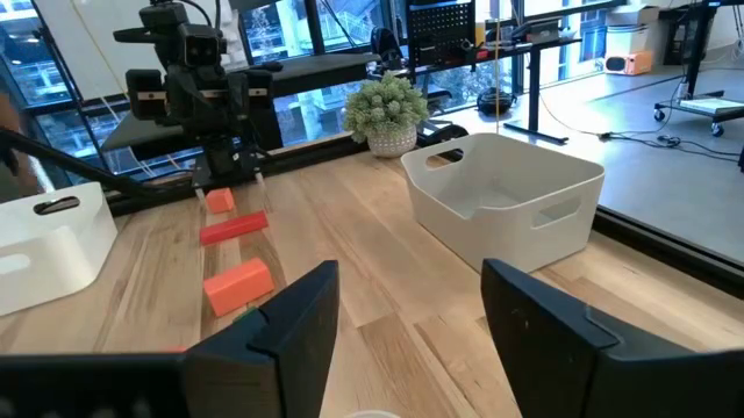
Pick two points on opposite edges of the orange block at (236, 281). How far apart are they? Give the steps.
Actual size ~ 3.7 cm
Endpoints: (231, 269), (247, 303)
Size in the image = sqrt((247 - 231)**2 + (303 - 269)**2) = 38 px
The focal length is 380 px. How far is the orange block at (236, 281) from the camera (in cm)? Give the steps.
Depth = focal length * actual size / size in the image = 380 * 3.7 / 38 = 37.0 cm
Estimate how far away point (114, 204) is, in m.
0.649
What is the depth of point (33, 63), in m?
2.838
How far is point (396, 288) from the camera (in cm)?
37.1
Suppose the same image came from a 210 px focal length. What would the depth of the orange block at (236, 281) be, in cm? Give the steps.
Depth = focal length * actual size / size in the image = 210 * 3.7 / 38 = 20.4 cm
